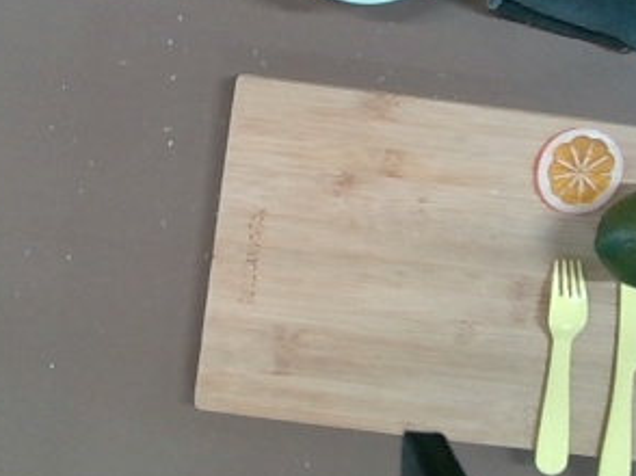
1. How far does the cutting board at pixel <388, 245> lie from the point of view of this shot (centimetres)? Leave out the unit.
56.6
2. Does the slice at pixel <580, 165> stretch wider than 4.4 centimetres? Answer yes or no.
yes
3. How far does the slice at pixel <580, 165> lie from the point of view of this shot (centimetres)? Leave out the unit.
55.0
